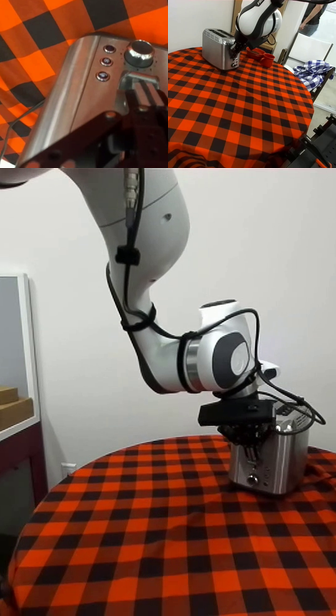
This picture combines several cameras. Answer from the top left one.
In the real world, how wide is the round knob at [139, 53]?
(A) 5.2 centimetres
(B) 2.6 centimetres
(B) 2.6 centimetres
If I'm looking through this camera, how far away is the round knob at [139, 53]?
(A) 20.7 centimetres
(B) 11.0 centimetres
(A) 20.7 centimetres
How far is the metal lever at [142, 77] from where the picture was taken?
(A) 18.5 centimetres
(B) 6.7 centimetres
(C) 11.2 centimetres
(A) 18.5 centimetres
